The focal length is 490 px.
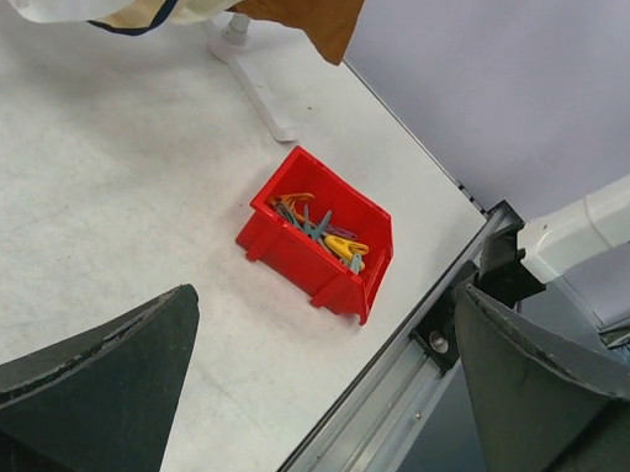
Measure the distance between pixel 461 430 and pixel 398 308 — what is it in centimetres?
16.3

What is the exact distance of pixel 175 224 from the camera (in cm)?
52.0

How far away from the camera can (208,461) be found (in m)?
0.414

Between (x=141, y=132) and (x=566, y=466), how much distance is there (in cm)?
56.4

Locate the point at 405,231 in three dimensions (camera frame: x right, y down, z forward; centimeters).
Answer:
(13.2, -0.7, 70.5)

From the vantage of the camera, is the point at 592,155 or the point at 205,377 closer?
the point at 205,377

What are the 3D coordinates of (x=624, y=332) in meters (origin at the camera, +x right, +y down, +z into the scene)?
(0.536, 0.167, 0.802)

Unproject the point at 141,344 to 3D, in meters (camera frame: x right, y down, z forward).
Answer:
(-0.038, 0.024, 0.109)

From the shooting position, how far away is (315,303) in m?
0.548

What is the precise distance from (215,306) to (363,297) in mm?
153

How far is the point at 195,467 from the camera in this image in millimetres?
406

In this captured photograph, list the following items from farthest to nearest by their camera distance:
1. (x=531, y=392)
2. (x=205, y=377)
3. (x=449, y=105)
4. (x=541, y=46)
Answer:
(x=449, y=105) > (x=541, y=46) > (x=205, y=377) > (x=531, y=392)

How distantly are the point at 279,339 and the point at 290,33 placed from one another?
55.1 centimetres

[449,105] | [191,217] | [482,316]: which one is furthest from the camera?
[449,105]

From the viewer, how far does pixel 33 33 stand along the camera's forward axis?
1.839ft

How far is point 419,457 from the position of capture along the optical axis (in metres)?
0.516

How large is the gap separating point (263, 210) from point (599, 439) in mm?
434

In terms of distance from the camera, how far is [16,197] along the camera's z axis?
0.453 meters

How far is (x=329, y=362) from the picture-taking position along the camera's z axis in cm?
52.4

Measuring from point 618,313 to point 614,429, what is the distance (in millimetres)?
925

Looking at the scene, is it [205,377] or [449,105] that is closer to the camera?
[205,377]

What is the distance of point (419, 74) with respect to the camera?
877mm

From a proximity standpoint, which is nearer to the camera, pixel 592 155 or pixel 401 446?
pixel 401 446
